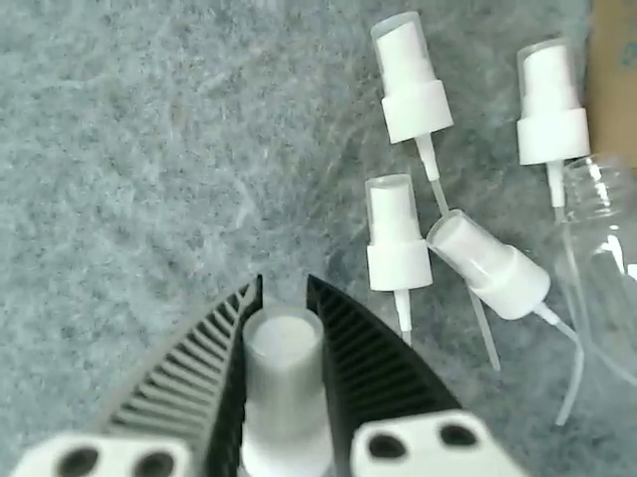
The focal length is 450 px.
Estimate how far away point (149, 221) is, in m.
0.17
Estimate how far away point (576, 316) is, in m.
0.17
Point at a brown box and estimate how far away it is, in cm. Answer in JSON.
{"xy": [611, 75], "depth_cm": 15.6}
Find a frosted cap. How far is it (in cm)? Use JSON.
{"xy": [392, 214], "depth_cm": 15.8}
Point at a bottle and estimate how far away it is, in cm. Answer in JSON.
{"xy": [595, 238], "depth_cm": 16.7}
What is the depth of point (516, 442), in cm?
17.4
